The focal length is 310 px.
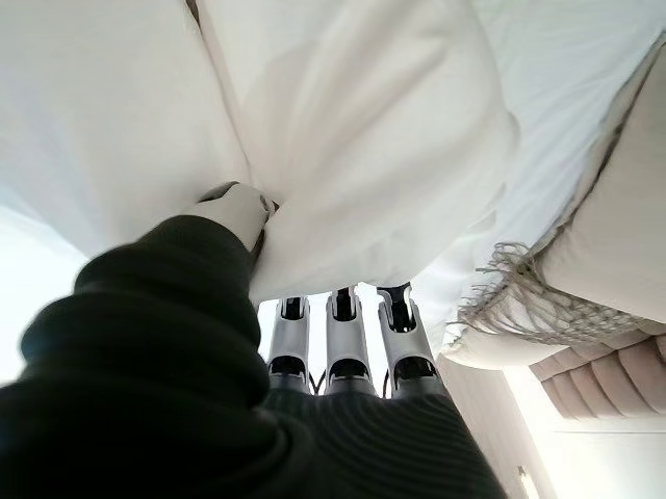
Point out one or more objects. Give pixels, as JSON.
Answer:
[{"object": "bunched cloth", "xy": [365, 125]}]

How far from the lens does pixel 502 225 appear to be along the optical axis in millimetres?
631
